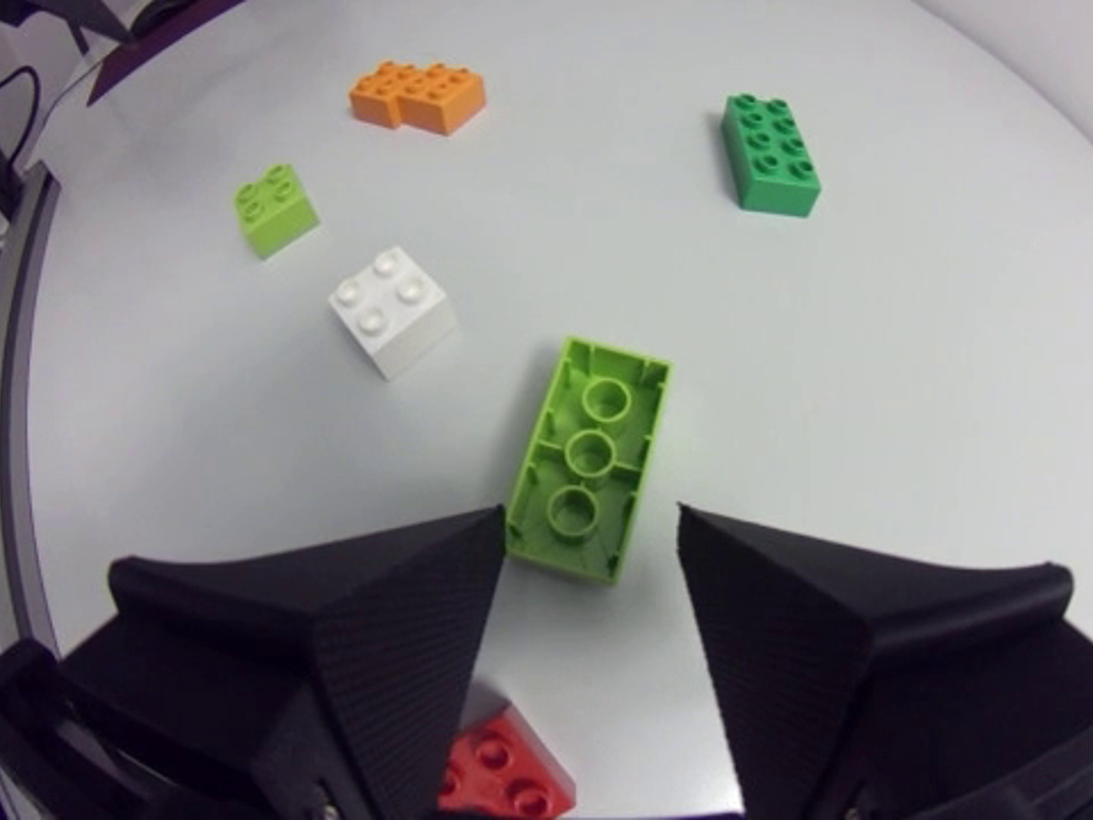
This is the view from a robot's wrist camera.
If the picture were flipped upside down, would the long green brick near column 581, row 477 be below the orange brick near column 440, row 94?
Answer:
no
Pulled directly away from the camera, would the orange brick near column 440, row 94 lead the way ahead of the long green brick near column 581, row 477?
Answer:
yes
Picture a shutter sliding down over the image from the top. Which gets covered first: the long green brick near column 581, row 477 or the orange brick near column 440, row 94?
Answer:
the orange brick
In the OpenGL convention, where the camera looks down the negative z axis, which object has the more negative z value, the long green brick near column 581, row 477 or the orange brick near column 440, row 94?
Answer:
the orange brick
